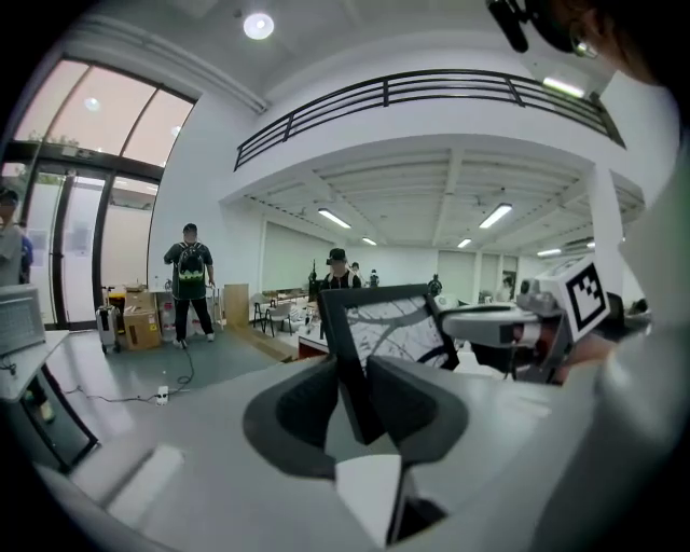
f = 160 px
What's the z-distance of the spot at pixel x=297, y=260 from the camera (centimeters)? approximately 488cm
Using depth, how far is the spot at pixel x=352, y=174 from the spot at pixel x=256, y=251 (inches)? approximately 108in
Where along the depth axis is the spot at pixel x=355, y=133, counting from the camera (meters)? approximately 1.30m
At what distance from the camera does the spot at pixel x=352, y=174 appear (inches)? approximately 86in
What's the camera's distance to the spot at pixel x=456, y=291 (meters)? approximately 5.00m
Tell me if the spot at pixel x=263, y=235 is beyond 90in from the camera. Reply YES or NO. YES
